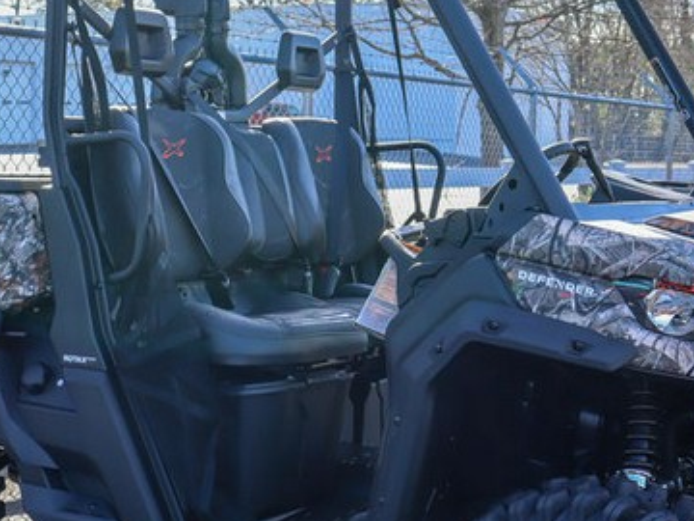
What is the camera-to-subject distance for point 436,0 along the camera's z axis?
137 inches

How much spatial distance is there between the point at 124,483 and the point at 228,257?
2.80ft

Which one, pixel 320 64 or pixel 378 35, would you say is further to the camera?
pixel 378 35

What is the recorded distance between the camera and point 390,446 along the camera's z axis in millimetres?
3427

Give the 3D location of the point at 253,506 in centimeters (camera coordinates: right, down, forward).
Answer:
(-27, 70, 403)

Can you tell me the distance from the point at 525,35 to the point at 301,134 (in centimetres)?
314

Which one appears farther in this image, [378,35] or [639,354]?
[378,35]

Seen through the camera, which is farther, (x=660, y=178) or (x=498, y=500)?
(x=660, y=178)

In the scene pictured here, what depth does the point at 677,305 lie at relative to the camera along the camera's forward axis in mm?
3151

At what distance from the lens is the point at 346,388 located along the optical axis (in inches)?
168

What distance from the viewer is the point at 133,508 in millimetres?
3891

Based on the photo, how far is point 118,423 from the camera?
12.7ft

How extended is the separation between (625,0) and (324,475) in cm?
169

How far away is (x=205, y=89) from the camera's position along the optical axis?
4709 millimetres

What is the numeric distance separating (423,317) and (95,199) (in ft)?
3.80

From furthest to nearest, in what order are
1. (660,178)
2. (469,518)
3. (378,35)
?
(378,35) → (660,178) → (469,518)

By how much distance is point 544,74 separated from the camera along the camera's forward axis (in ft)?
25.7

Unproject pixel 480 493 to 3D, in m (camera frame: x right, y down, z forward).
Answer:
(0.35, 0.61, 3.74)

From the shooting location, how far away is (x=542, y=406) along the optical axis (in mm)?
3645

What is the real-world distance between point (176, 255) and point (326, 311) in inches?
19.8

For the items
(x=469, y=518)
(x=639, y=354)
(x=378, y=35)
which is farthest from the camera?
(x=378, y=35)

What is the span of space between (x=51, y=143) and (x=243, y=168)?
0.82 meters

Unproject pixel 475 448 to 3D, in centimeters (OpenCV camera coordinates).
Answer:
(33, 49, 368)
